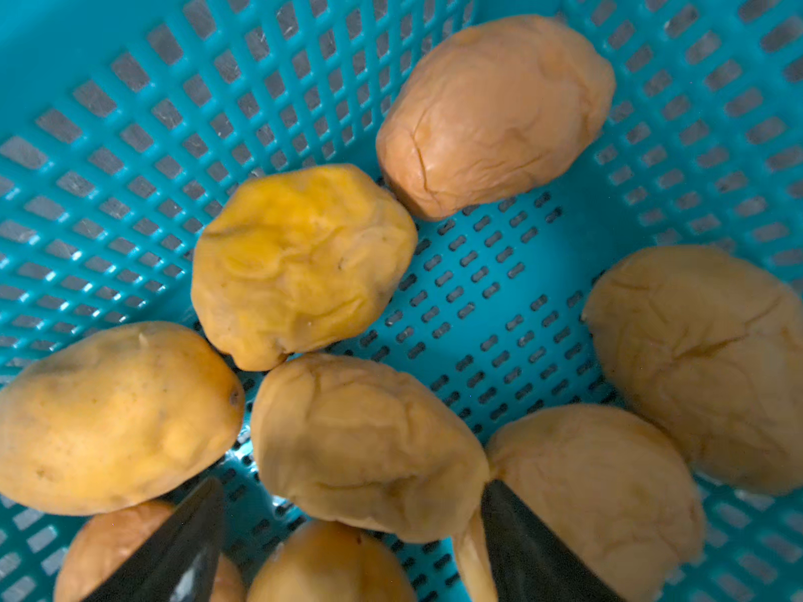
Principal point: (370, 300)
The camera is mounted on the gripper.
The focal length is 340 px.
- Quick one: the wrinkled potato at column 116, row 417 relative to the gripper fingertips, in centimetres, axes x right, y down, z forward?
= (-7.7, -1.7, 1.1)
